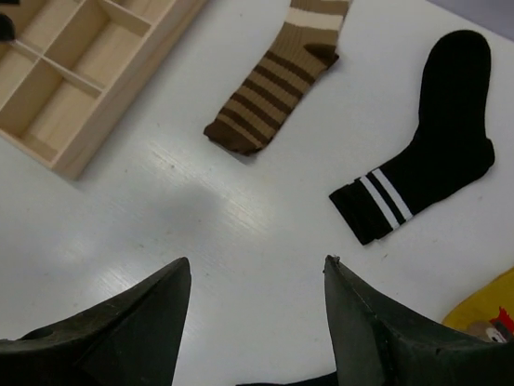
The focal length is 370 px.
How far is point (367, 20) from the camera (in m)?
0.486
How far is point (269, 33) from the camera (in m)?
0.498
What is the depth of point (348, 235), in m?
0.433
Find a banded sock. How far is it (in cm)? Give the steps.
Position in the image: (438, 140)
Endpoints: (366, 244), (491, 64)
Size in the image = √((491 − 366)² + (244 − 64)²) = 219 px
Actual size ≈ 27.4 cm
Distance = focal length × actual size / size in the image = 370 × 27.4 / 219 = 46.3 cm
